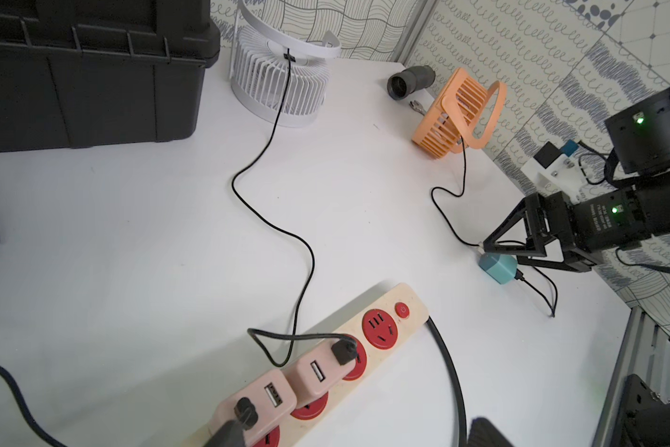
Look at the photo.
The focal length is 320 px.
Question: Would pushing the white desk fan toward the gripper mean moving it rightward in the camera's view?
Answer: yes

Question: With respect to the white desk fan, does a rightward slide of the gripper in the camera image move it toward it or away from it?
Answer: away from it

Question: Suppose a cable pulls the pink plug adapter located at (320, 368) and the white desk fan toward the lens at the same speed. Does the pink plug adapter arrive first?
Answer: yes

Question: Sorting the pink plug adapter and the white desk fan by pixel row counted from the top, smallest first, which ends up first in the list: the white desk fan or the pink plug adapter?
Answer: the white desk fan

